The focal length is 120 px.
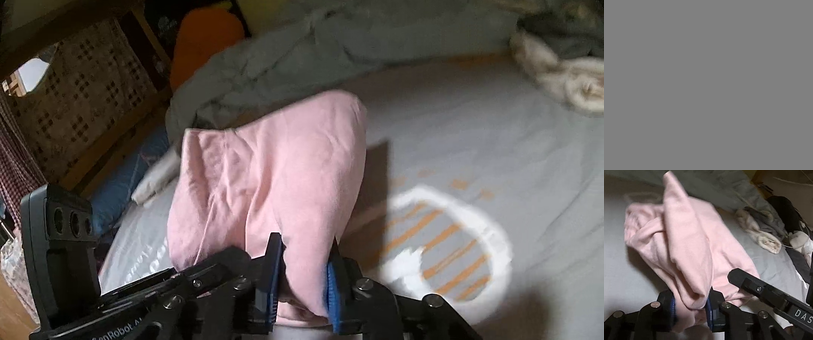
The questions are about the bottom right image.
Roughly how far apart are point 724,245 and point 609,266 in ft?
0.473

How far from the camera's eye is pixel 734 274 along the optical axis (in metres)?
0.140

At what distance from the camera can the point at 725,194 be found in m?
0.515

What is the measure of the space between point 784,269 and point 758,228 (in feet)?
0.602

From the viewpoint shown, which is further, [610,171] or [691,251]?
[610,171]

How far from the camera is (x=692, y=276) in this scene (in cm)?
8.1

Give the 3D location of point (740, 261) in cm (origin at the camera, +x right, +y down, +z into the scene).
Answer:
(4.0, 0.9, 15.1)

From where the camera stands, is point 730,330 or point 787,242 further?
point 787,242

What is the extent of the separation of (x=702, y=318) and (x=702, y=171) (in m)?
0.683

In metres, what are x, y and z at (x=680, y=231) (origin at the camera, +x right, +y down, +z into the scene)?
(-0.020, -0.017, 0.086)

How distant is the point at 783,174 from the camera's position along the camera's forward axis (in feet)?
2.856

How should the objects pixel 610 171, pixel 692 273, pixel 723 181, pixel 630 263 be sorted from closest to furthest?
pixel 692 273 < pixel 630 263 < pixel 610 171 < pixel 723 181

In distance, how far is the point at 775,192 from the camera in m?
1.032

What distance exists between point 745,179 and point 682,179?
0.503m

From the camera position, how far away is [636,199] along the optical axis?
0.851ft

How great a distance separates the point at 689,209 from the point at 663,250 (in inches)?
1.50

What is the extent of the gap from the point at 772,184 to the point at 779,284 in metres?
1.198

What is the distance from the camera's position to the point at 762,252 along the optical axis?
1.341ft

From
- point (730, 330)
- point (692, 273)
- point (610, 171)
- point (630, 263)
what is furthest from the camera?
point (610, 171)

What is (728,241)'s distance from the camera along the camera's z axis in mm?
159

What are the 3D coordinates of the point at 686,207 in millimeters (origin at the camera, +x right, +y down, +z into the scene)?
(-17, -39, 94)

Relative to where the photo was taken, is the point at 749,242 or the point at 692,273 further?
the point at 749,242

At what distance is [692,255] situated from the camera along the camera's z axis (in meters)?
0.086
